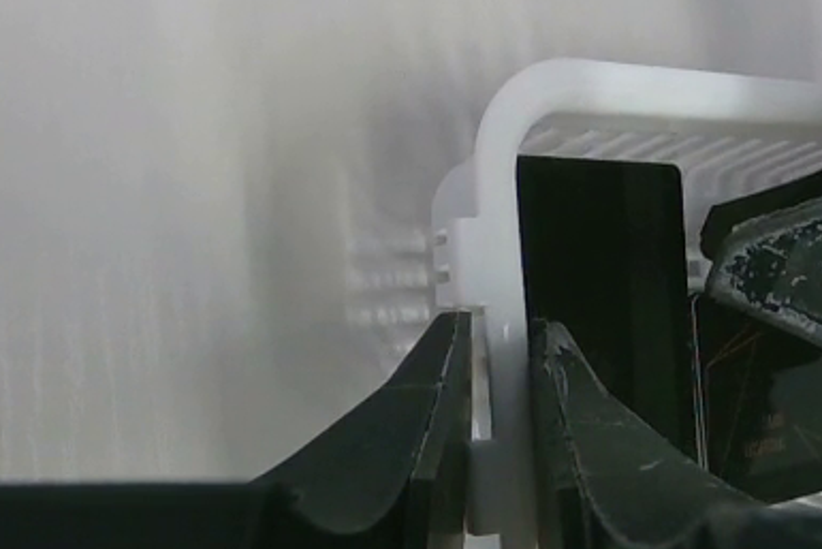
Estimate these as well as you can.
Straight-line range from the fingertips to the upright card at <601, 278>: 0.044 m.
